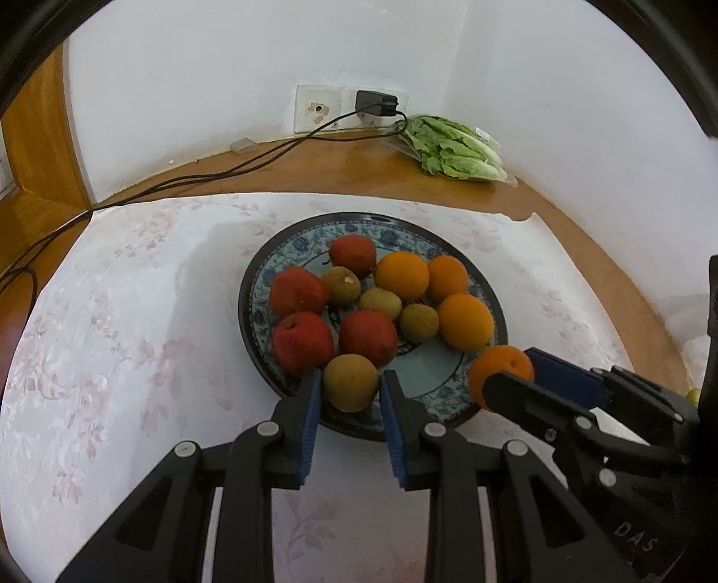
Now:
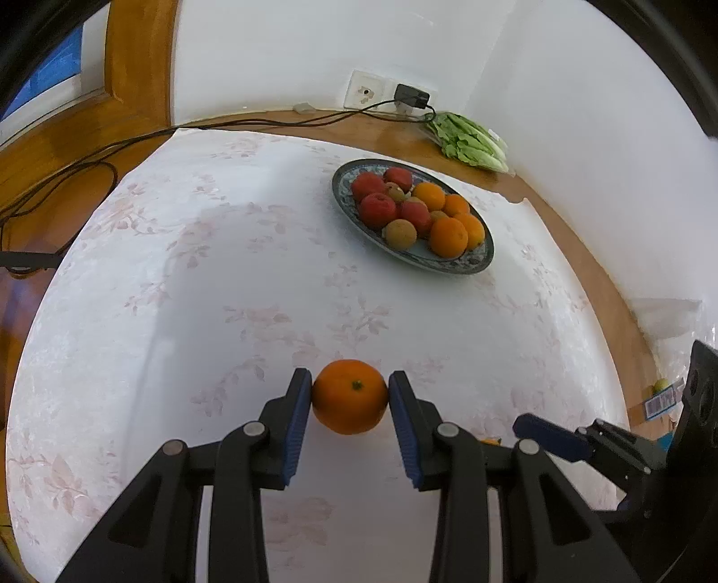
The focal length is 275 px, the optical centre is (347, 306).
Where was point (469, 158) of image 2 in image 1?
[457, 170]
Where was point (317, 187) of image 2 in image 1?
[231, 287]
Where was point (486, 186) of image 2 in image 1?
[482, 205]
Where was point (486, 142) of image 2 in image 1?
[476, 145]
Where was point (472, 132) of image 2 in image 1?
[456, 135]
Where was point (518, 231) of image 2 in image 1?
[533, 271]
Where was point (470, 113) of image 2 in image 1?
[448, 110]
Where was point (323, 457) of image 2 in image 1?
out of view
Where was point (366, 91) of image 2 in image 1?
[318, 107]
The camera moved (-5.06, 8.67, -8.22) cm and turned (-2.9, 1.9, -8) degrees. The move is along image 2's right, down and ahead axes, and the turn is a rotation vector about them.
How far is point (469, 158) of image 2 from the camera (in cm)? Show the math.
Match in image 1: (457, 170)
Lens distortion: too large to triangulate
Depth by eye ~ 45.0 cm
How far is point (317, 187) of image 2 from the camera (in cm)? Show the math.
Match in image 1: (231, 287)
Lens distortion: too large to triangulate
Depth by eye ~ 25.6 cm
